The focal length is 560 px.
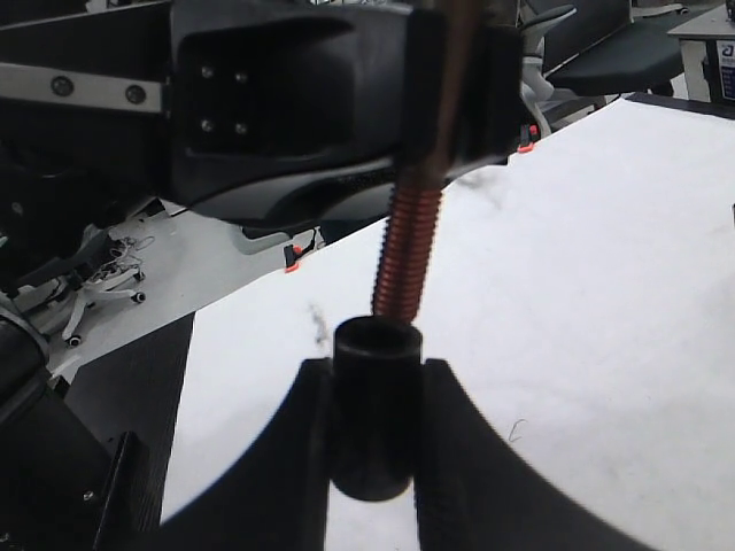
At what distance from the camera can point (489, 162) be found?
9.9cm

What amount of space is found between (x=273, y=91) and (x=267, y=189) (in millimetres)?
22

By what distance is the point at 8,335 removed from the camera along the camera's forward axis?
0.425m

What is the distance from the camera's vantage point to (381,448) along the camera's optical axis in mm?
104

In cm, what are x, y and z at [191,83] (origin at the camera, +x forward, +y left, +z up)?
(12.8, 4.2, 3.8)

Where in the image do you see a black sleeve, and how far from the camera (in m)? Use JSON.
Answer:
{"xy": [372, 418], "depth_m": 0.103}

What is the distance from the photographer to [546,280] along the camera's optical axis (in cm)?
46.0

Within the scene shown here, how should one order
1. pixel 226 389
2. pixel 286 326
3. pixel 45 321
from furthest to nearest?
pixel 45 321 > pixel 286 326 > pixel 226 389

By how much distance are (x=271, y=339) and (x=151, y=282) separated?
277.8 cm

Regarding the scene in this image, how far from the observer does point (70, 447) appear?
44.0 centimetres

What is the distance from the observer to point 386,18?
92 mm

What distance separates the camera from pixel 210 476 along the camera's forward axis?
41.8 cm

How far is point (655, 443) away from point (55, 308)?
11.310 ft

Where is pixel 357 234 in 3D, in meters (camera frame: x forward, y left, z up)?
(0.706, 0.022, 0.021)

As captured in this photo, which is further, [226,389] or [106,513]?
[226,389]

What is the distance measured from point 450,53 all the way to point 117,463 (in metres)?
0.481

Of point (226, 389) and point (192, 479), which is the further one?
point (226, 389)

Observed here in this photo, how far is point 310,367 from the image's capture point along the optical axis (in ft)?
0.358
